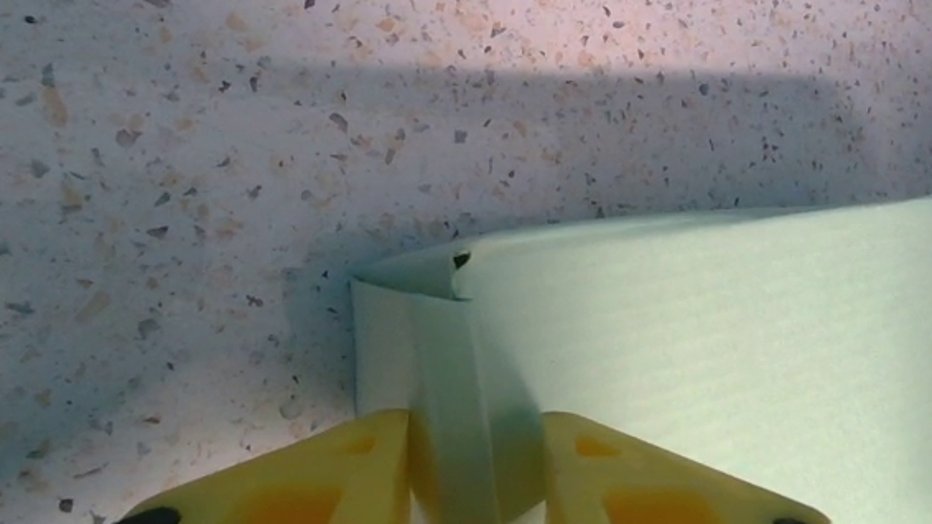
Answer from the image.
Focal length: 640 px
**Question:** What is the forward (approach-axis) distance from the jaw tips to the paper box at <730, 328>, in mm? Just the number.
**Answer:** 23

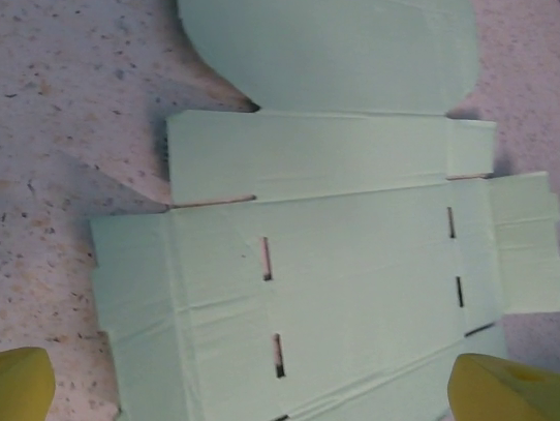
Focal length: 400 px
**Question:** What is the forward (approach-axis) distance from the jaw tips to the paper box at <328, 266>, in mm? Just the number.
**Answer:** 108

